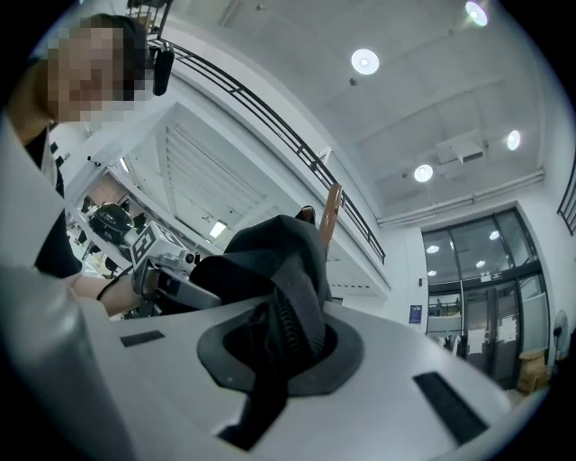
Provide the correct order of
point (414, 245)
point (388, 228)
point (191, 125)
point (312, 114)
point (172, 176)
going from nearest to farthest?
point (191, 125) → point (172, 176) → point (312, 114) → point (414, 245) → point (388, 228)

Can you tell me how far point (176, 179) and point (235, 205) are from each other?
152.3 centimetres

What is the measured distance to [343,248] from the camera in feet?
6.04

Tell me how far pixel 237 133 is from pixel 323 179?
1.72 meters

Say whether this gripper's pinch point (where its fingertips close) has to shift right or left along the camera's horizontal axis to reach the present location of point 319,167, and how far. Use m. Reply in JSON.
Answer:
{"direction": "right", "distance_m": 0.607}

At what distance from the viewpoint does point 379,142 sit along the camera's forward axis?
10.525ft

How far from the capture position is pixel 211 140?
1155mm

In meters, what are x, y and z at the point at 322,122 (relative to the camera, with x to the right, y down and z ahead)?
(1.051, -3.155, 3.404)

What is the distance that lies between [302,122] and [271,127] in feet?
5.35

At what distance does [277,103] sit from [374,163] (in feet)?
11.05

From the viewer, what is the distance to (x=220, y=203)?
247.2 cm

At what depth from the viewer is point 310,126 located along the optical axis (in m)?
2.98

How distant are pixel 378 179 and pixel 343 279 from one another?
3502mm

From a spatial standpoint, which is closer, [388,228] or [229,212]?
[229,212]

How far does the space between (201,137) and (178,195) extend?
2.48 metres

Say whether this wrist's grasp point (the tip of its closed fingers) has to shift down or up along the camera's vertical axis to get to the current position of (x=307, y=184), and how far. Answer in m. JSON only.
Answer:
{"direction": "up", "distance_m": 0.579}

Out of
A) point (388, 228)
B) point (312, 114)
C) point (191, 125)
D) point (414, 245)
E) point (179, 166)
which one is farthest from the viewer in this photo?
point (388, 228)

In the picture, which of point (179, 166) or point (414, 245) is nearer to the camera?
point (179, 166)

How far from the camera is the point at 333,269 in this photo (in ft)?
10.46

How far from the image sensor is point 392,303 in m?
2.77

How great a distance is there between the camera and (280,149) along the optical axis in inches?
52.89

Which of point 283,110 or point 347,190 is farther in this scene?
point 347,190

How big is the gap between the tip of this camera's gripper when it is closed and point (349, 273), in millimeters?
3475

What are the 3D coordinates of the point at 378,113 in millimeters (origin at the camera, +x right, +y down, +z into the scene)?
(2488, -3138, 2643)

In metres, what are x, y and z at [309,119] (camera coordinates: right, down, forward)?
(0.531, -2.670, 2.785)

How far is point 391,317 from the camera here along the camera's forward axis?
8.439ft

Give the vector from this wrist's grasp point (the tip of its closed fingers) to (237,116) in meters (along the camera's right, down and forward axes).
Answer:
(-0.517, -1.223, 1.033)
